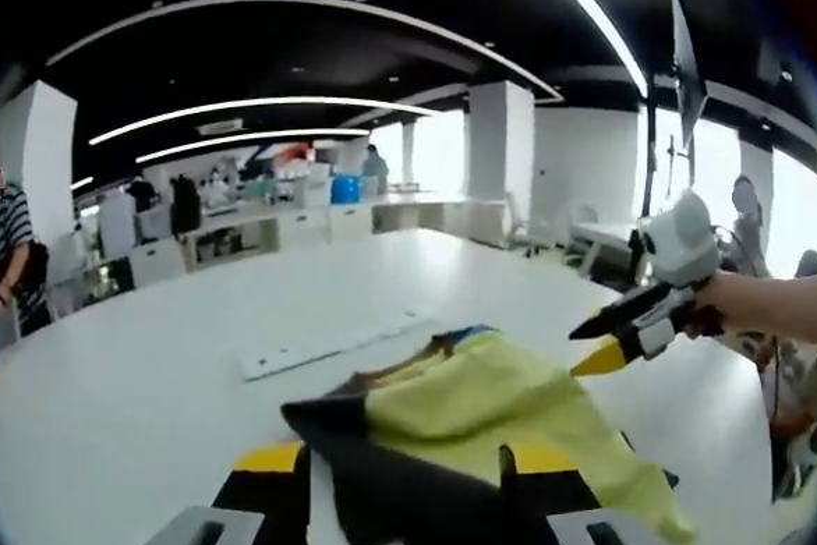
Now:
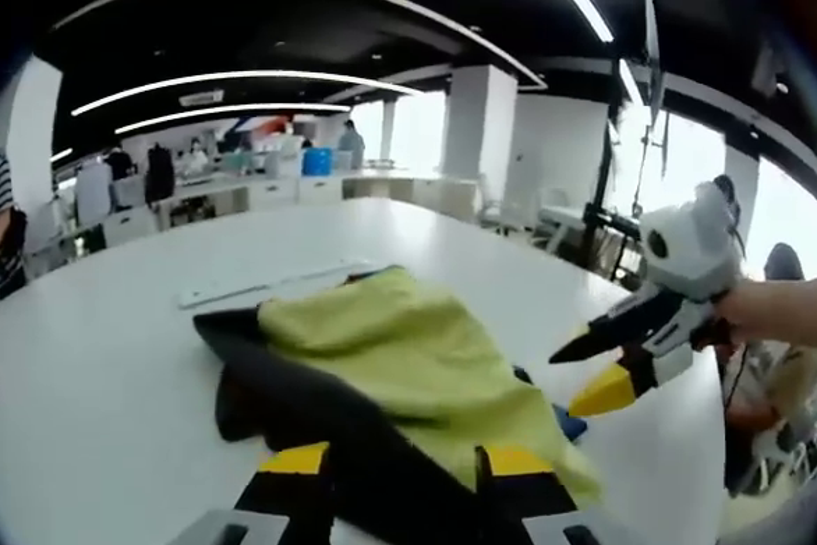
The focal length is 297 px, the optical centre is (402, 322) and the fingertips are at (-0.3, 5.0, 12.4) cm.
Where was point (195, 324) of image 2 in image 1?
[285, 414]
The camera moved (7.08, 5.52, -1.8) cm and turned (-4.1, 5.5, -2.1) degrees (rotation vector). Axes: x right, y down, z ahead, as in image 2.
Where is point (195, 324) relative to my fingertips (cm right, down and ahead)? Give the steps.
Same point in image 1: (285, 414)
Lens distortion: too large to triangulate
Estimated depth ≈ 22.5 cm
Right of the camera ≈ -19.1 cm
Down from the camera ≈ 0.1 cm
From the fingertips = (right, down, depth) − fingertips = (-19.1, 0.1, 22.5) − (-0.3, 5.0, 12.4) = (-18.8, -4.9, 10.1) cm
Between the fingers? no
